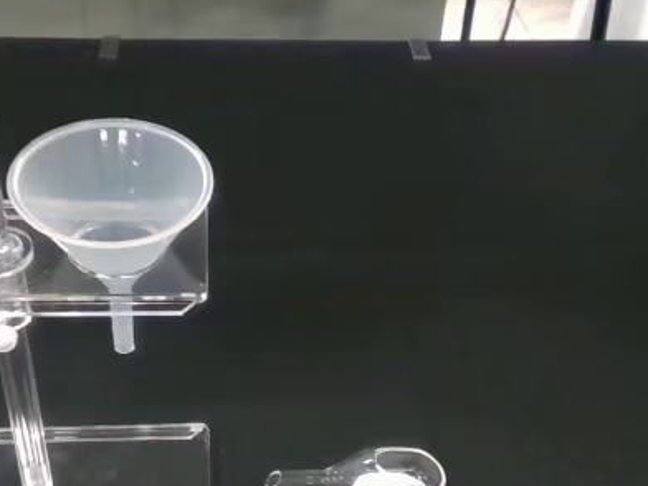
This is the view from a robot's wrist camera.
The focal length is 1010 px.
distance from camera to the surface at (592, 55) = 105.5 cm
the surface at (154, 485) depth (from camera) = 58.8 cm
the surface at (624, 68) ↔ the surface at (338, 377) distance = 53.6 cm
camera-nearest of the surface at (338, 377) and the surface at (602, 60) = the surface at (338, 377)
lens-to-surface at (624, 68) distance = 103.8 cm
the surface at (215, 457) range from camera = 60.8 cm
